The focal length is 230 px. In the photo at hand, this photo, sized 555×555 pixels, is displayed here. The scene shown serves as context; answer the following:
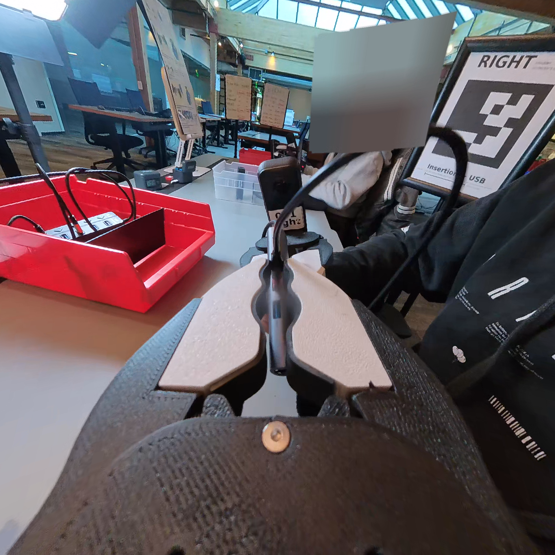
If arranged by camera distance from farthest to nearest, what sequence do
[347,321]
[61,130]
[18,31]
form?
[61,130] > [18,31] > [347,321]

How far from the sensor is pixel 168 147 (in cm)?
466.0

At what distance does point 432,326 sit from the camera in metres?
0.311

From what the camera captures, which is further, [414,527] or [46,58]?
[46,58]

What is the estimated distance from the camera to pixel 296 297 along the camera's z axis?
97 millimetres

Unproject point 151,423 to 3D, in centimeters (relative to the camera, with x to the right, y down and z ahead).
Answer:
(-3.0, 3.5, 5.5)

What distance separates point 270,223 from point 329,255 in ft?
0.315

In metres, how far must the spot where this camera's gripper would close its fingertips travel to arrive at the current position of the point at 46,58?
0.777

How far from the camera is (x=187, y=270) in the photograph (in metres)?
0.382

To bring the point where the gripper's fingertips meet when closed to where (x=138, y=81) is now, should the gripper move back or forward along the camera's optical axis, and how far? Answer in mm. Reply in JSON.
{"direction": "forward", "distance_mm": 4092}

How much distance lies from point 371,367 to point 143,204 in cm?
50.4

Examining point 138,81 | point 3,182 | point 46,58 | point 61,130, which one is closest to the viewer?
point 3,182

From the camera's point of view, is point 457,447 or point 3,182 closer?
point 457,447

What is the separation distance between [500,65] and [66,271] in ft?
2.856

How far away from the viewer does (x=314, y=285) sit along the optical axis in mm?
104

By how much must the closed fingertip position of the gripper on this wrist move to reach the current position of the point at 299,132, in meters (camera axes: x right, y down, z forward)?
(0.301, -1.931, 2.977)

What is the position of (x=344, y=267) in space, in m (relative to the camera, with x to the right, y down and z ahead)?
(0.108, -0.016, 0.375)

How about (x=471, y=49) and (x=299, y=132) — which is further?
(x=299, y=132)

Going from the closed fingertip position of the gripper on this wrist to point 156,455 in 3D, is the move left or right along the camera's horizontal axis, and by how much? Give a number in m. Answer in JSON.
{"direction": "left", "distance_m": 0.024}

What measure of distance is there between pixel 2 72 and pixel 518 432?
1013mm

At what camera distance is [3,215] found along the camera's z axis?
36.0 cm

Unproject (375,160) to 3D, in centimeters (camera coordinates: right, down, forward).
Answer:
(38.3, -45.7, 91.0)

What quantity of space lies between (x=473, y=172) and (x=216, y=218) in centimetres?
65.0

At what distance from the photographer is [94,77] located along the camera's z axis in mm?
4272

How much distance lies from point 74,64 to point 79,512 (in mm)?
6644

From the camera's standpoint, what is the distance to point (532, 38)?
44.5cm

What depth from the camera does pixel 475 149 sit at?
54.3 cm
